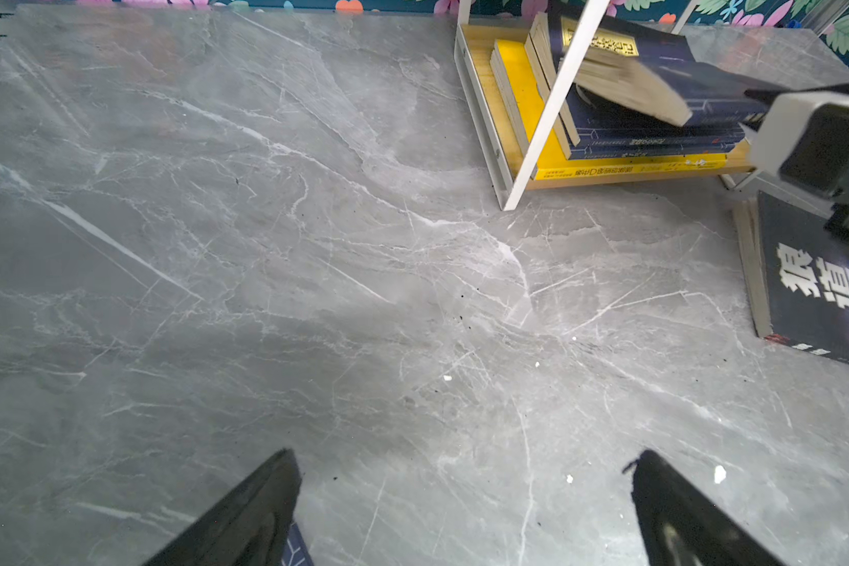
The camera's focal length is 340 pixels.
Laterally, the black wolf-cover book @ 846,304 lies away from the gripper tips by 14.5 inches right.
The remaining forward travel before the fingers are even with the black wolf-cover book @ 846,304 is 8.8 inches.
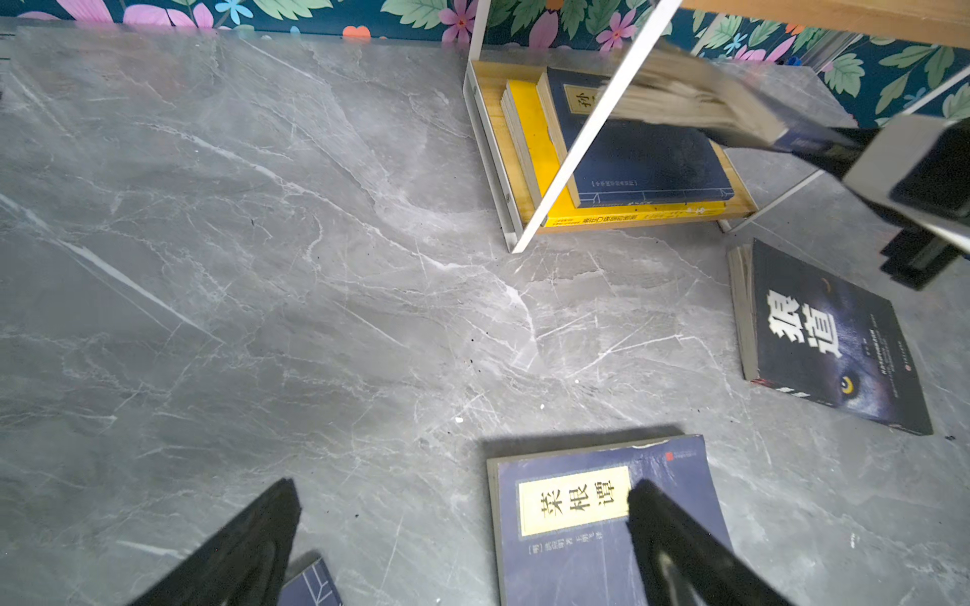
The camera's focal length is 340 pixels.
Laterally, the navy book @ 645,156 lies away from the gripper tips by 6.6 inches right.
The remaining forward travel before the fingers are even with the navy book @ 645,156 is 11.2 inches.
